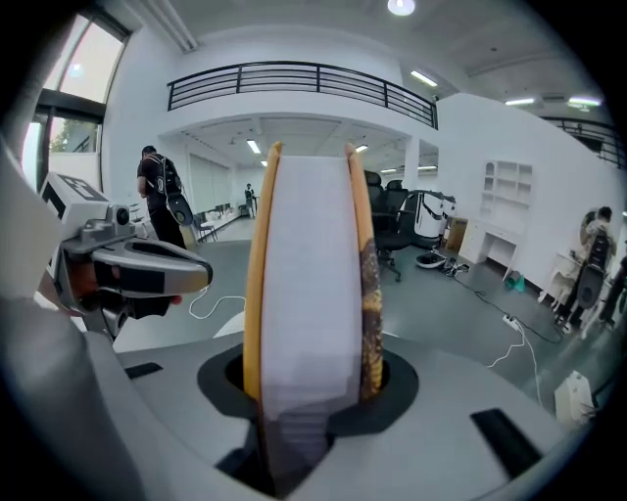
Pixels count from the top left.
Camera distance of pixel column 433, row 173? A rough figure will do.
448cm
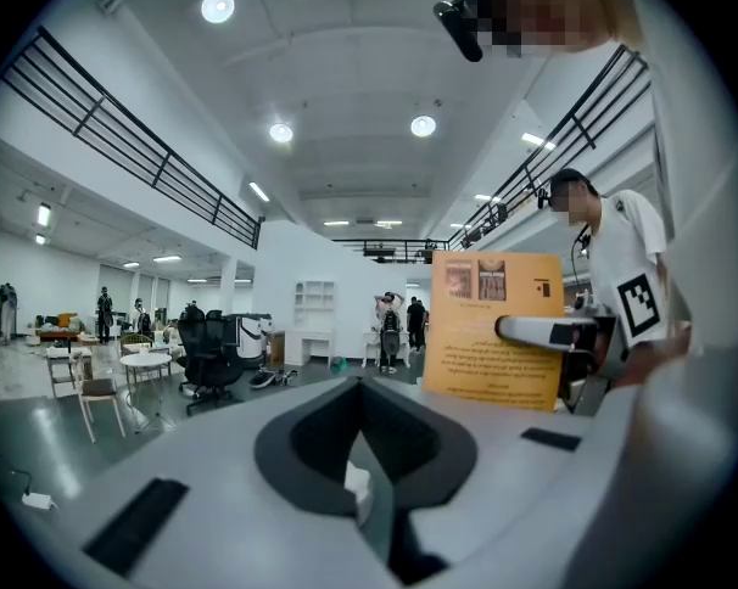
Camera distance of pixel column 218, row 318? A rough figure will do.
219cm
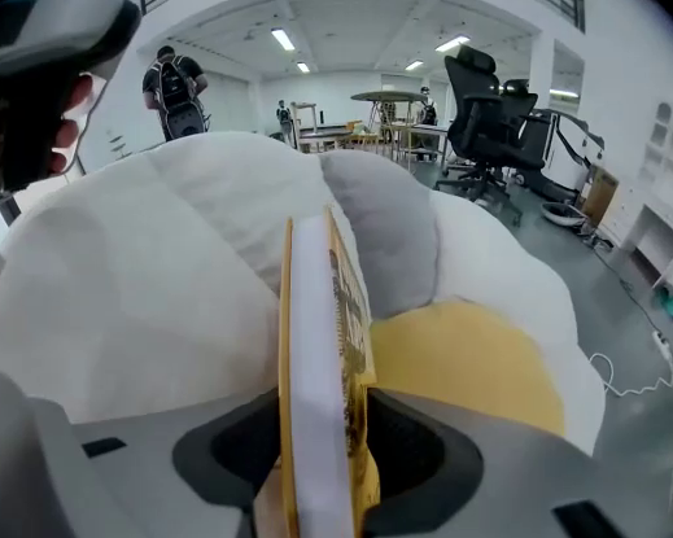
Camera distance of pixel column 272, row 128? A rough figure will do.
585cm
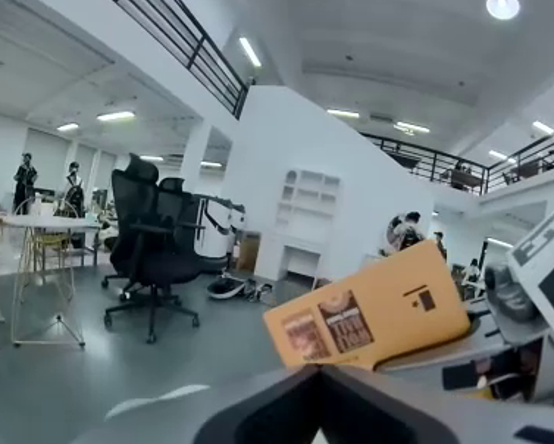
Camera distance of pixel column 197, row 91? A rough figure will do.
321cm
